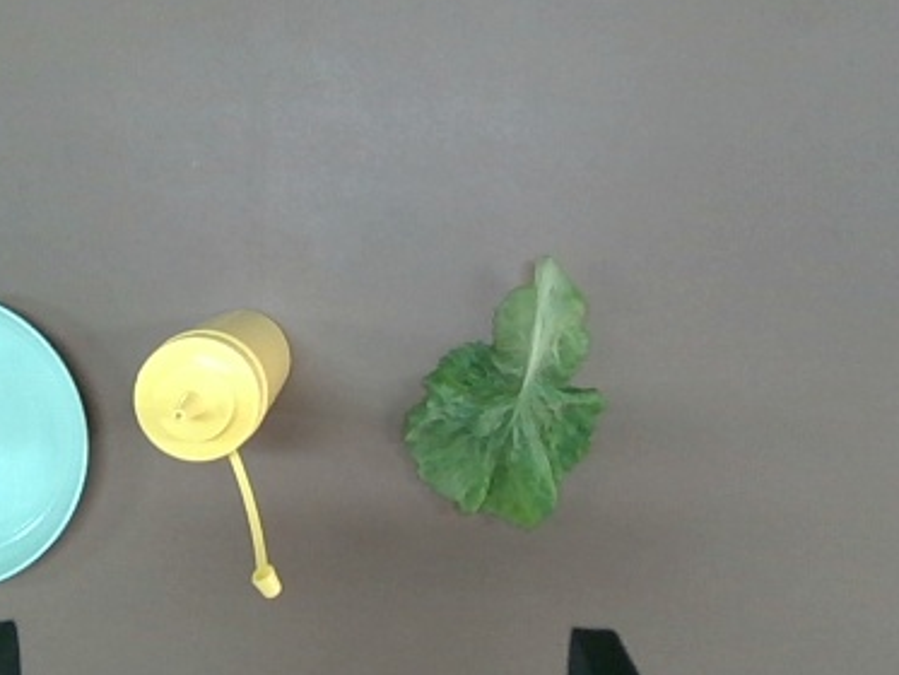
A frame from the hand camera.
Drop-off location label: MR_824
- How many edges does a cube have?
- Twelve edges.
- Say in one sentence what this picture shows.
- A yellow squeeze bottle, a green lettuce leaf and part of a light blue plate are on a plain grayish-brown surface.
- What forward distance along the approach axis separates the fingertips from the leaf at column 509, row 413?
- around 0.425 m
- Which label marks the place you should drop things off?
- MR_824
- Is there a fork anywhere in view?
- No, there isn't.
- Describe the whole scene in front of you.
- You are looking down at a plain grayish-brown surface with a green leaf lying on it and a yellow squeeze bottle to its left, its cap strap hanging open. A light blue round plate is cut off by the left edge. Dark tips, probably your gripper's fingers, show along the bottom edge.
